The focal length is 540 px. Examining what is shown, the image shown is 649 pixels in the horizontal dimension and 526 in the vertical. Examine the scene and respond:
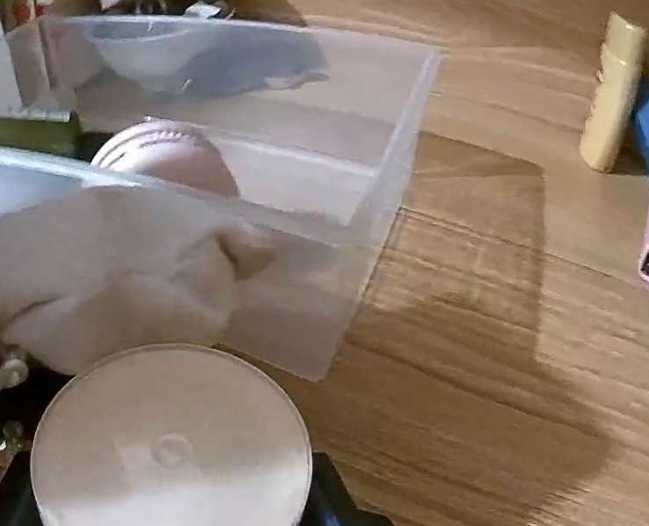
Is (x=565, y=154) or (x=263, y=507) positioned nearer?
(x=263, y=507)

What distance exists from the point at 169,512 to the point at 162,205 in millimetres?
87

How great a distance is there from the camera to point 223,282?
0.147m

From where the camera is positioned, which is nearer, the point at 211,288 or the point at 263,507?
the point at 263,507

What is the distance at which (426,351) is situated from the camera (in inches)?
8.21

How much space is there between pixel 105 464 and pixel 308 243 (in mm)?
82

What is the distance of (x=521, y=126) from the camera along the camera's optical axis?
0.360 m

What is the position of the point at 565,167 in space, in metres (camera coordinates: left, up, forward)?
(-0.160, 0.064, 0.326)

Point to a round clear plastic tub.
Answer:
(171, 495)

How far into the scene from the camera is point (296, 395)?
189 mm

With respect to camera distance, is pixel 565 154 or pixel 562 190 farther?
pixel 565 154

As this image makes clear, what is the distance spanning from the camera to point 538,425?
0.187m

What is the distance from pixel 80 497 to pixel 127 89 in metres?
0.302

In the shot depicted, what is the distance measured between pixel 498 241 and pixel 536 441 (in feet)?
0.356

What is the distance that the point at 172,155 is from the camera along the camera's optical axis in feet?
0.618

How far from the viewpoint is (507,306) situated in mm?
230

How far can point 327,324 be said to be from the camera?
0.567 feet

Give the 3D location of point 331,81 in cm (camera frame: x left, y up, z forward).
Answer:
(-0.8, 9.6, 27.9)
